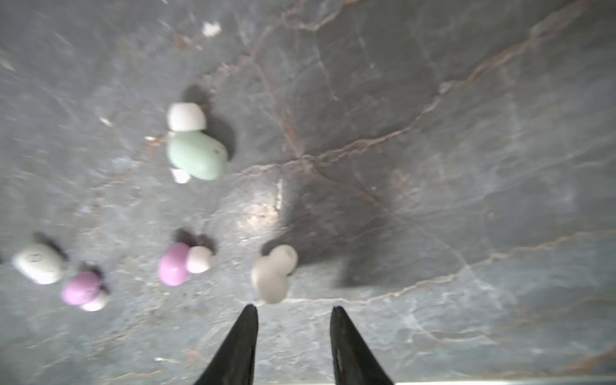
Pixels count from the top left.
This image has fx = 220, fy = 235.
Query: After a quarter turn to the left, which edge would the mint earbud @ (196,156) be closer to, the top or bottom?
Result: bottom
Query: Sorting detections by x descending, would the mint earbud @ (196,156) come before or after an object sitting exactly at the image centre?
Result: after
